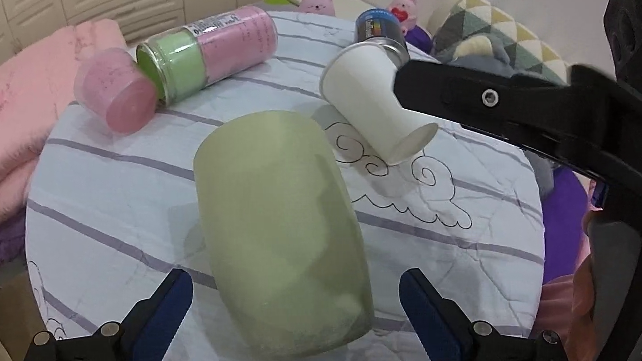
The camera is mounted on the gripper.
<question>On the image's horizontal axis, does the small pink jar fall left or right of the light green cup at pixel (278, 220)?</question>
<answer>left</answer>
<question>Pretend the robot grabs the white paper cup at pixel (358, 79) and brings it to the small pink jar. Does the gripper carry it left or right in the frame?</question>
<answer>left</answer>
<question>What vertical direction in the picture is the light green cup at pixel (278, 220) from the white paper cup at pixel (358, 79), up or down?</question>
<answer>down</answer>
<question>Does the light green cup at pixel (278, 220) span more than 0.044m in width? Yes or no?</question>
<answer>yes</answer>
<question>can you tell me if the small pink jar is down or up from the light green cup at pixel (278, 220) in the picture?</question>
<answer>up</answer>
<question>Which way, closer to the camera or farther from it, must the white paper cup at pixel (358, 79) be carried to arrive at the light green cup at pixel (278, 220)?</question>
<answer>closer</answer>
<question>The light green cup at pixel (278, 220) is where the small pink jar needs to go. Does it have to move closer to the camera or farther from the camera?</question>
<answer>closer</answer>
